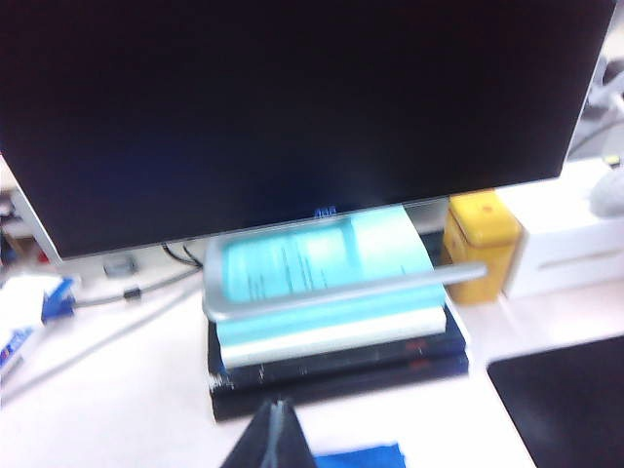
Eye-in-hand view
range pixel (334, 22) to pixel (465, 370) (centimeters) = 39.1
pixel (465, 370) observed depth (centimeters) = 50.8
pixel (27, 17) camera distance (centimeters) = 30.2
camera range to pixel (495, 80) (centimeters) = 39.9
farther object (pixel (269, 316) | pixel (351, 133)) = pixel (269, 316)
